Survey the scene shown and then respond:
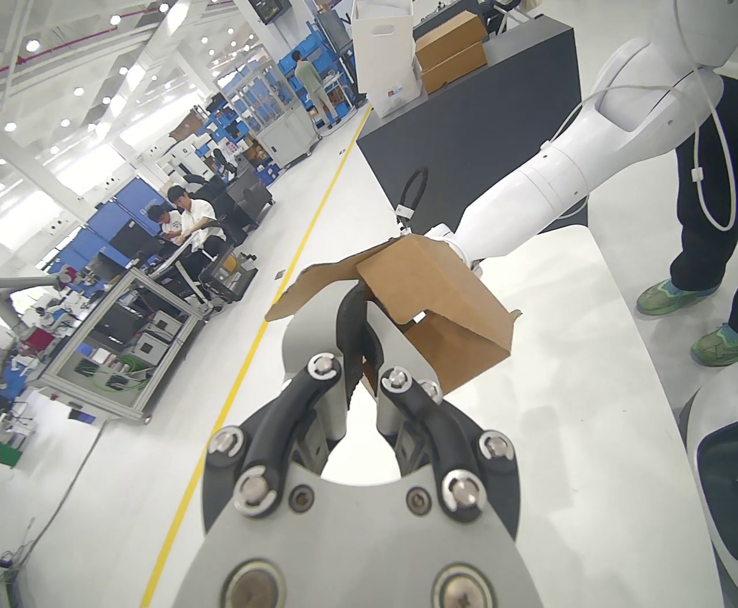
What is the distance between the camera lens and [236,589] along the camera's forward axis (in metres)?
0.048

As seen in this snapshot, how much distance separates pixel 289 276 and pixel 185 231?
1.548 m

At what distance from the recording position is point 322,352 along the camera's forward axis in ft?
0.331

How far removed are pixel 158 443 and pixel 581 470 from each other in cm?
278.7

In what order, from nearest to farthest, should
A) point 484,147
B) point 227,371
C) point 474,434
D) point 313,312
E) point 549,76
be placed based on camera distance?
point 474,434
point 313,312
point 549,76
point 484,147
point 227,371

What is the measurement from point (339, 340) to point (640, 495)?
17.87 inches

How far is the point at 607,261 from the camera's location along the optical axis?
118.2 cm

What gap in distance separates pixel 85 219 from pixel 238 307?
509.2 centimetres

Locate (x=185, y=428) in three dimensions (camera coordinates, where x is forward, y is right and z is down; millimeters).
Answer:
(2071, -1353, 937)

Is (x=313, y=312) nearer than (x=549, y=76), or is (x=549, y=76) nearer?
(x=313, y=312)

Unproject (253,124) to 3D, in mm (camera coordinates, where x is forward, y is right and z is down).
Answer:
(5524, -2191, -3777)

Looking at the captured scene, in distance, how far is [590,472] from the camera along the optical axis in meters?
0.340

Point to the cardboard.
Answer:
(443, 311)

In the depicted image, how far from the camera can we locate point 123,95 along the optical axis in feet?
18.054

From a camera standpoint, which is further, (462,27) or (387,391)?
(462,27)

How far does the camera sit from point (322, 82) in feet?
18.282

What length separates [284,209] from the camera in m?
4.145

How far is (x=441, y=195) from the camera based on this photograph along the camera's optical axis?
1.162 meters
